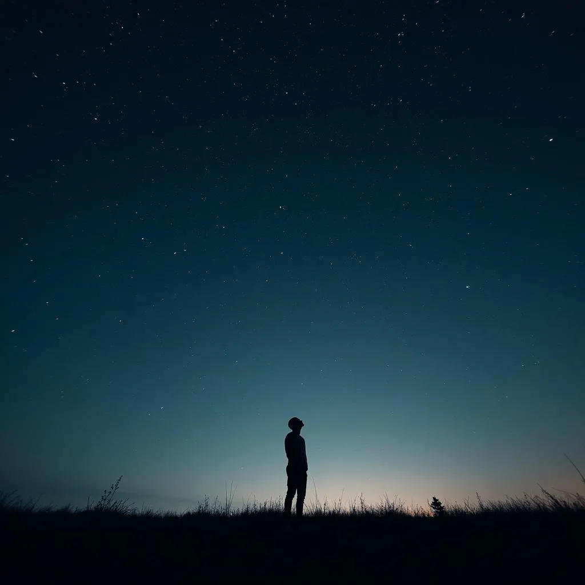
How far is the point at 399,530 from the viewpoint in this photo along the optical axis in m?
5.62

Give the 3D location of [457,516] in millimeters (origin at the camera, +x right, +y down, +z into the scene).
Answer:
(3165, 4290, 6566)

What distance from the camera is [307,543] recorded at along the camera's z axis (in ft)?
16.5

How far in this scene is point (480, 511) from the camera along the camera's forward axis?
271 inches

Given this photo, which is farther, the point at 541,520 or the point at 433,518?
the point at 433,518

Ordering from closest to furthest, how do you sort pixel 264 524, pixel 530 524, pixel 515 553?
pixel 515 553 < pixel 530 524 < pixel 264 524

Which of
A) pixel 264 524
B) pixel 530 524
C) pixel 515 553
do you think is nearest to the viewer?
pixel 515 553

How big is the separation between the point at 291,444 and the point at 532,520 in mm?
4647

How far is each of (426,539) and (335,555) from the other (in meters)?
1.39

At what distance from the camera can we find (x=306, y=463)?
8.00 metres

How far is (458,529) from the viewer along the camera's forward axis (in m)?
5.26

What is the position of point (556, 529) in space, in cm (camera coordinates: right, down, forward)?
(352, 317, 458)

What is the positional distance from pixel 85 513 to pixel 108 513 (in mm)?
510

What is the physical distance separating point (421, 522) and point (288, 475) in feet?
9.58

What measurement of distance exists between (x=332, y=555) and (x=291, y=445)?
11.9ft

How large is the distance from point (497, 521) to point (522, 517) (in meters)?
0.41

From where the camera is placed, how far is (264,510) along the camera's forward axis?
841 cm

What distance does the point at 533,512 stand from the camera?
584 cm

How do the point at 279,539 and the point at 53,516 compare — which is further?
the point at 53,516

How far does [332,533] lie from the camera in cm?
567

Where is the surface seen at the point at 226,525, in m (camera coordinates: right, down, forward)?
(-1.25, 4.41, 6.50)

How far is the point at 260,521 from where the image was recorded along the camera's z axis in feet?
22.5

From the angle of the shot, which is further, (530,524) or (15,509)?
(15,509)
